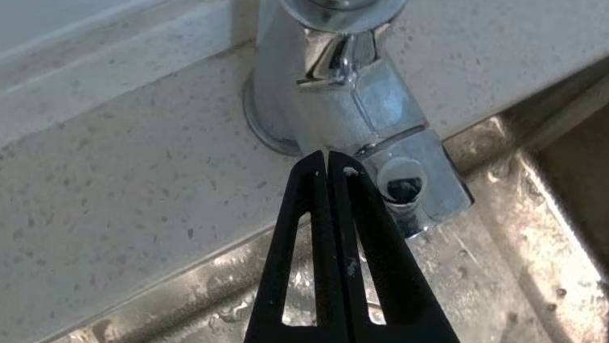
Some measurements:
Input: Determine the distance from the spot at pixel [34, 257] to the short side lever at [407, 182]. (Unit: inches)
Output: about 6.7 inches
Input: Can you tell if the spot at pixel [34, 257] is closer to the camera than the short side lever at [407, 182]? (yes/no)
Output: no
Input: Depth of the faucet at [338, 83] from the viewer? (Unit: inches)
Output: about 7.1 inches
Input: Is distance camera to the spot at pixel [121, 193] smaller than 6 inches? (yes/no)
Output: no
